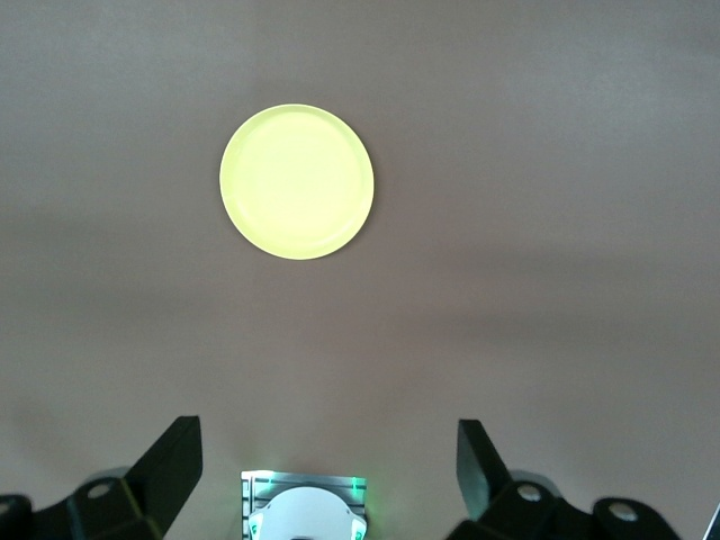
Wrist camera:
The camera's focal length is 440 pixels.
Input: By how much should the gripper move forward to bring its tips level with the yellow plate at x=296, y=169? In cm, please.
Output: ~38.7cm.
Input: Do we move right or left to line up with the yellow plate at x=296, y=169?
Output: Left.
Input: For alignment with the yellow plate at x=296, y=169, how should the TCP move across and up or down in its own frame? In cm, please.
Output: 6.7cm to the left, 14.1cm up.
